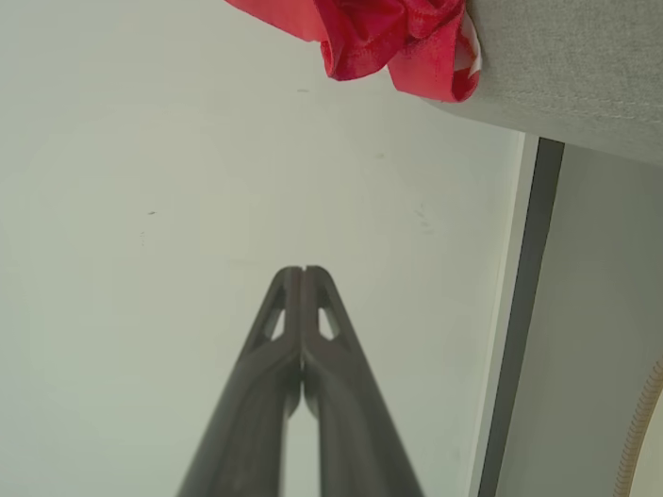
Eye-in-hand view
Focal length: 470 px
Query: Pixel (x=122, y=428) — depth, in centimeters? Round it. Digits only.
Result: 74
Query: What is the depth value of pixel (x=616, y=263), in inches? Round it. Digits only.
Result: 24
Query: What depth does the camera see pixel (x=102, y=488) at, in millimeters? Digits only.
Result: 784
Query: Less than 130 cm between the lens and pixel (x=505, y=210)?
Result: Yes
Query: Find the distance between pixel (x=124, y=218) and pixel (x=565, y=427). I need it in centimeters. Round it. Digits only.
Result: 73
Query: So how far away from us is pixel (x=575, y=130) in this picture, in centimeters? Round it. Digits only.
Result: 24
